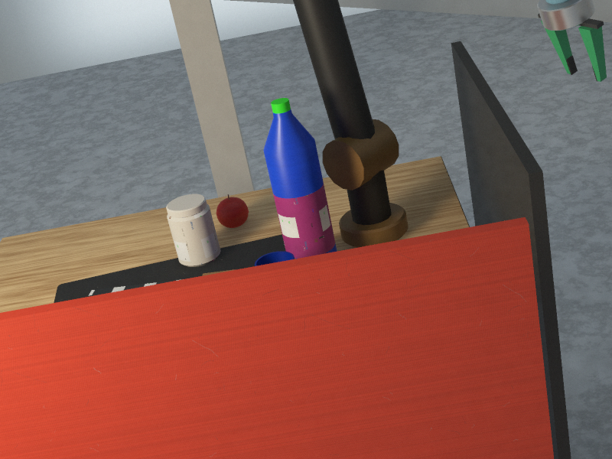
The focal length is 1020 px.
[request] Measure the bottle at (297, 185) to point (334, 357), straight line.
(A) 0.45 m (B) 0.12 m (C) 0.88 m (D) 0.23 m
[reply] (A)
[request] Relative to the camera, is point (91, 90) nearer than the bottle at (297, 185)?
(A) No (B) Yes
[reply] (A)
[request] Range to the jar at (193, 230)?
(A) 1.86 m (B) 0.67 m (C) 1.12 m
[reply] (A)
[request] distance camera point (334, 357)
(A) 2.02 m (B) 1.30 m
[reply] (B)
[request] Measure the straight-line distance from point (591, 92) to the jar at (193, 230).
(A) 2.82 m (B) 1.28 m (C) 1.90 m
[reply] (A)
